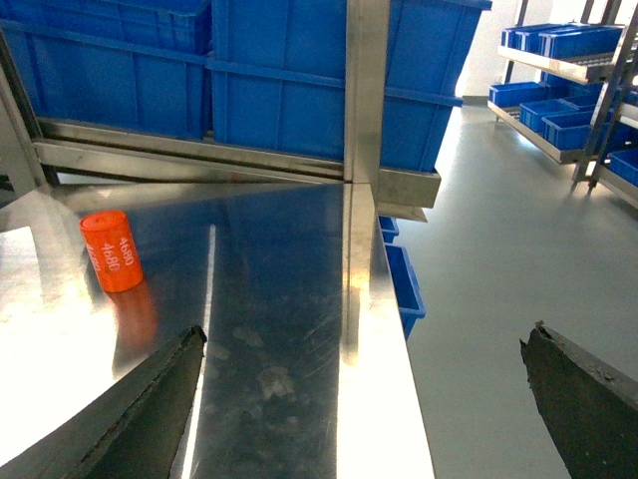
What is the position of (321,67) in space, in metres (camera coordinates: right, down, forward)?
(-0.006, -0.329, 0.725)

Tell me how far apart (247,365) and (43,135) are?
2.292ft

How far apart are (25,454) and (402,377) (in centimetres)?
32.4

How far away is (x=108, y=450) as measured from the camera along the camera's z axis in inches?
2.69

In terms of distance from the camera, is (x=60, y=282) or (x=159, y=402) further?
(x=60, y=282)

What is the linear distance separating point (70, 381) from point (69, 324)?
8.4cm

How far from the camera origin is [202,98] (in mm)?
819

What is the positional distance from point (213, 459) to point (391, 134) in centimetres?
66.0

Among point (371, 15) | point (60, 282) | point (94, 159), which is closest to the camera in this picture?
point (60, 282)

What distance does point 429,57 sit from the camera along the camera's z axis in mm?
712

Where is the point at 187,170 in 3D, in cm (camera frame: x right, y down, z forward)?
(-25.8, -14.8, 75.5)

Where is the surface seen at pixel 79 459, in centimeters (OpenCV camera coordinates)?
(-3.9, 3.3, 6.3)

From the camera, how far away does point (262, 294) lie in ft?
1.52

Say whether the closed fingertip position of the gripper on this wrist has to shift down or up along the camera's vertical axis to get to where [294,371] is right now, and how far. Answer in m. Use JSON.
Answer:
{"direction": "down", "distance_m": 0.089}

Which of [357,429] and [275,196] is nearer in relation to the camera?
[357,429]

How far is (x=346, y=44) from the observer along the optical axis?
63.5cm

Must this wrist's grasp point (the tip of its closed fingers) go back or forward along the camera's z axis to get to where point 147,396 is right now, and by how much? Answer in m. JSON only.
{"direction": "back", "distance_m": 0.023}

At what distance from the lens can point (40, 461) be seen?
0.06 m

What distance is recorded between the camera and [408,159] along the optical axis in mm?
814

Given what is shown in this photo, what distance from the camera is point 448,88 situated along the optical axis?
735 mm

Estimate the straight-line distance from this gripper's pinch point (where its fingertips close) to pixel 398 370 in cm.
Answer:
28.2

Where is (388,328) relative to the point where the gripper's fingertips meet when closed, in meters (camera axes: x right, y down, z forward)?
(0.056, 0.060, 0.311)

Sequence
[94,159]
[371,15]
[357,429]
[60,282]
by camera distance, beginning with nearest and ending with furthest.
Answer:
1. [357,429]
2. [60,282]
3. [371,15]
4. [94,159]

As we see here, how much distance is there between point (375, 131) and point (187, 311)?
44.6cm

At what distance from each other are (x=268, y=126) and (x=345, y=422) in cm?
61.7

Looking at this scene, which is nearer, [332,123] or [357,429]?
[357,429]

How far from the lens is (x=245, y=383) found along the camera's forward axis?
350 millimetres
